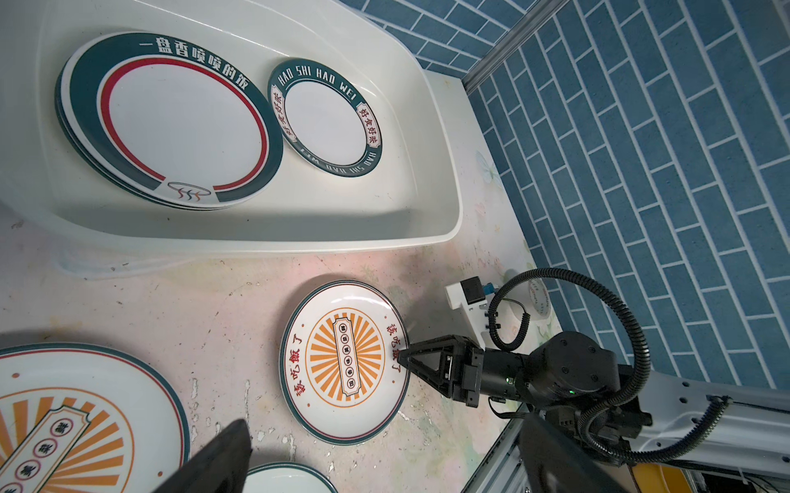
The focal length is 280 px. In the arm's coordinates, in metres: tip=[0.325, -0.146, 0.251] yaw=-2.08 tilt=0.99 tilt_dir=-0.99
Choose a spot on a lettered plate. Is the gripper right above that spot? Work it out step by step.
Lettered plate: pixel (171, 118)
Where the gripper would land: (241, 401)
Gap right in the image ≈ -0.112 m
Gap up in the image ≈ 0.252 m
Image right, in the arm's axes = (cos(yaw), sin(yaw)) = (cos(-2.08), sin(-2.08)) = (-0.487, -0.873)
Image up, in the arm's axes = (-sin(yaw), cos(yaw)) = (0.873, -0.487)
Move = gap right · image right + gap up · image up = -0.112 · (-0.487, -0.873) + 0.252 · (0.873, -0.487) = (0.275, -0.025) m
Target = tip + move = (0.325, -0.146) + (0.275, -0.025) = (0.600, -0.171) m
Distance to move = √(0.275² + (-0.025)²) = 0.276 m
Lined up (within 0.02 m)? 0.276 ≥ 0.02, so no
